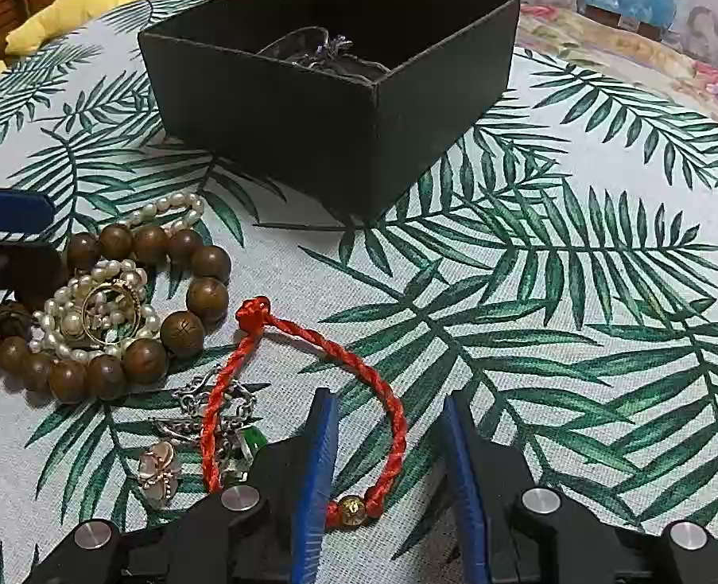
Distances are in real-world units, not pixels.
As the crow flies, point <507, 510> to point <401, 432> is 2.0 inches.
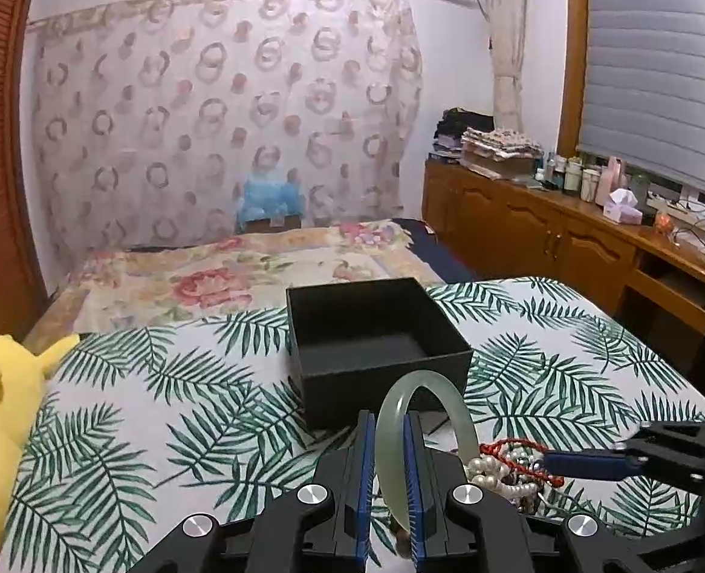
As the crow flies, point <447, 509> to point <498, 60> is 94.6 inches.
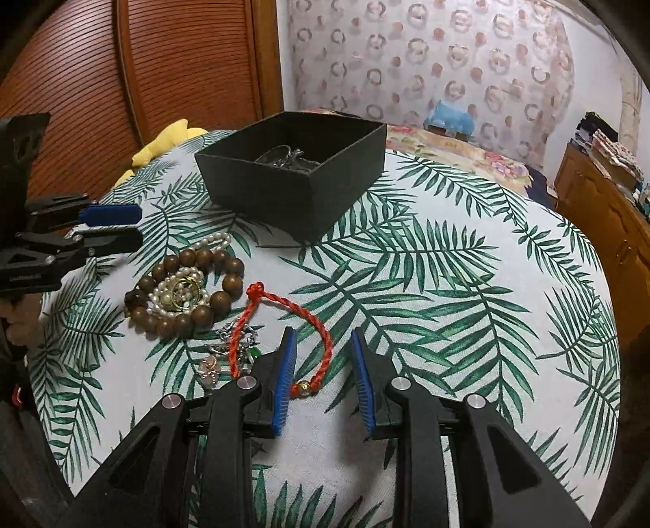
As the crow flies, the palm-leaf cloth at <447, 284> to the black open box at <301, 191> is 4.3 inches.
